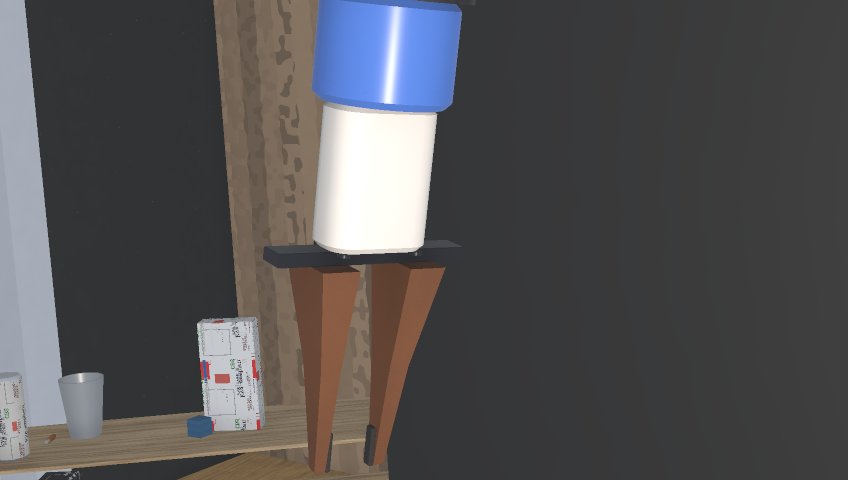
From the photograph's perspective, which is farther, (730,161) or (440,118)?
(440,118)

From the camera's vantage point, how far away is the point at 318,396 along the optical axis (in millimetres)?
494

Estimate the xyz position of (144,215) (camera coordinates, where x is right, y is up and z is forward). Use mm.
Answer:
(-881, 77, 3775)

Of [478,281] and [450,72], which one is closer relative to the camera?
[450,72]

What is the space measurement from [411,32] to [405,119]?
0.039 meters

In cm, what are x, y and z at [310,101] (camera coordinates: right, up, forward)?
(-35.6, 43.5, 376.0)

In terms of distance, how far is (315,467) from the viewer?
0.506 metres

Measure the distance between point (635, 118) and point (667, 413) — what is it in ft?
0.459

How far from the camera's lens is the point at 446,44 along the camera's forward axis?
1.519ft

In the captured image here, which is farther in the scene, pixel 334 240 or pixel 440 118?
pixel 440 118

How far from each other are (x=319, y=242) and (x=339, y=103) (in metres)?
0.058

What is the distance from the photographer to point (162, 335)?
12.636ft

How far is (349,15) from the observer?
1.485 feet

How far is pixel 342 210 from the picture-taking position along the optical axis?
47.3 cm

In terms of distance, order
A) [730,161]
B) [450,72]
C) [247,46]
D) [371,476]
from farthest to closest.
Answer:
[247,46]
[371,476]
[730,161]
[450,72]

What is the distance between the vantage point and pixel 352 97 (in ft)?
1.500

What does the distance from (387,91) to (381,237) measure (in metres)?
0.062

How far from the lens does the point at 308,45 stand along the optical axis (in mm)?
3732

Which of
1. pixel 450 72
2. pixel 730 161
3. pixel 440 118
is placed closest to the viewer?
pixel 450 72

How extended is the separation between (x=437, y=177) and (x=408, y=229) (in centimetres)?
12.8

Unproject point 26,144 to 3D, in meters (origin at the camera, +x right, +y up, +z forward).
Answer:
(-1.053, 0.253, 3.170)

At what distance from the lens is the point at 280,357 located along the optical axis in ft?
13.156

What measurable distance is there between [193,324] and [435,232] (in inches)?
135.16
